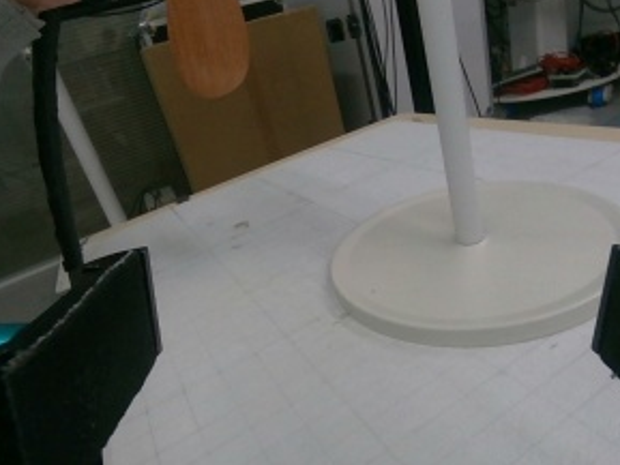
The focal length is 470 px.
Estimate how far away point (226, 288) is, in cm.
39.4
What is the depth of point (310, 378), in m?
0.26
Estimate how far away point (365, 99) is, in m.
2.54
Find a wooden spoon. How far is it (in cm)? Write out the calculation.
Position in the image: (207, 26)
Endpoints: (172, 45), (247, 39)
Span in pixels = √((247 − 172)² + (45 − 39)²) = 75 px
Physical span ≈ 5.3 cm
Depth = focal length × physical span / span in pixels = 470 × 5.3 / 75 = 33.2 cm
